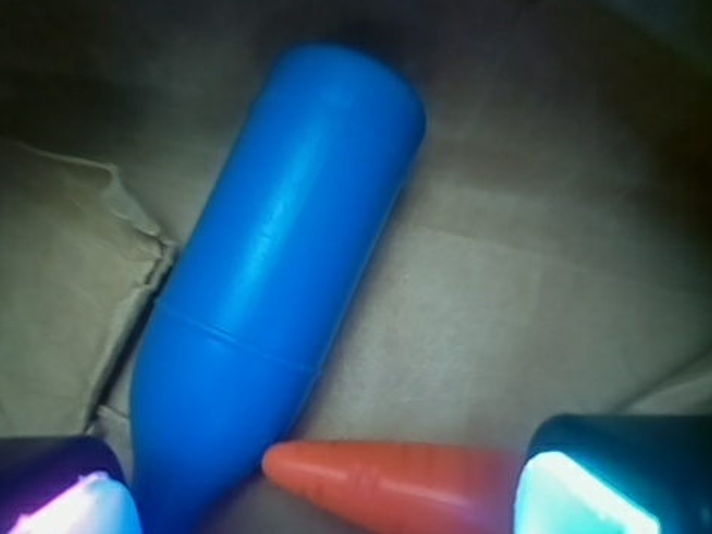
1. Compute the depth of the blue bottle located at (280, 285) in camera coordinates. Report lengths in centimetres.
8.3
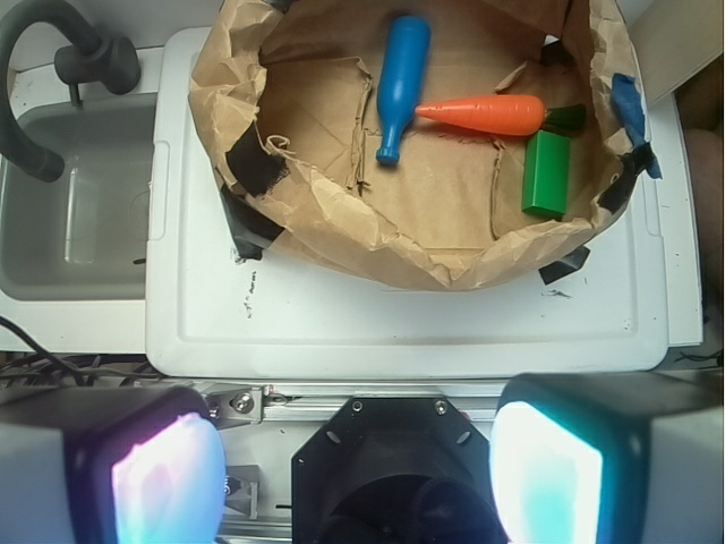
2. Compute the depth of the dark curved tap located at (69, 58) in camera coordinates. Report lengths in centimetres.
28.4
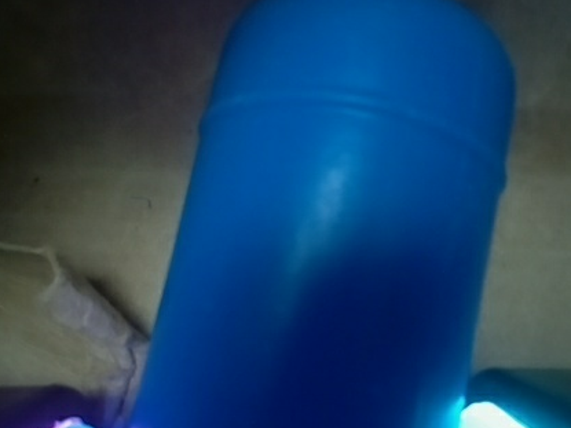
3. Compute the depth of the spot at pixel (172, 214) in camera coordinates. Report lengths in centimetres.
7.0
